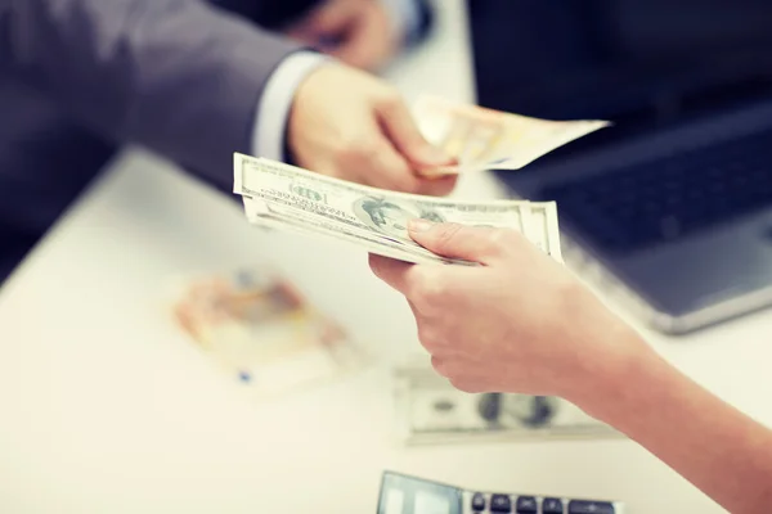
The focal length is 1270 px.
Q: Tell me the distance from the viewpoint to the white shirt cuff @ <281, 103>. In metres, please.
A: 0.722 metres
